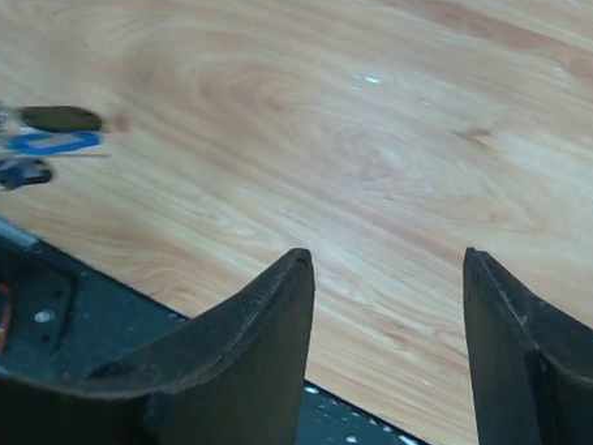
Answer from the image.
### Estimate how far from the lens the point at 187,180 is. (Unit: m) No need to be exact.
0.42 m

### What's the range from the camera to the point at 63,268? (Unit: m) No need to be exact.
0.48 m

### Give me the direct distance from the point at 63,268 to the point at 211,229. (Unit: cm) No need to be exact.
14 cm

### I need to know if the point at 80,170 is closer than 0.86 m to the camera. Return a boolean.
true

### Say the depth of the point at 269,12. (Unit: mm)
378 mm

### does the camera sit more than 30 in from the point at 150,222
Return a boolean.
false

